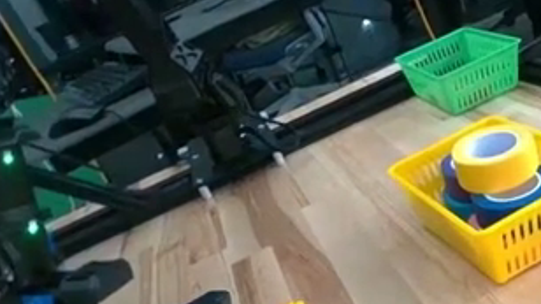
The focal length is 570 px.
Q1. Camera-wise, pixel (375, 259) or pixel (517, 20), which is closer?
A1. pixel (375, 259)

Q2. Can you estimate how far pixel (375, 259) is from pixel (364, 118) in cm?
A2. approximately 35.2 centimetres

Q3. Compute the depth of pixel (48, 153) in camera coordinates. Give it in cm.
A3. approximately 111.2 centimetres

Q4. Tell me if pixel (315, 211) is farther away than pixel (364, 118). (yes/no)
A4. no

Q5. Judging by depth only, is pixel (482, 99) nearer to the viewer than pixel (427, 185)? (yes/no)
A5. no

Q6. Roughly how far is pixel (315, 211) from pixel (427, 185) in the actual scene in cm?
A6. approximately 14.7 centimetres

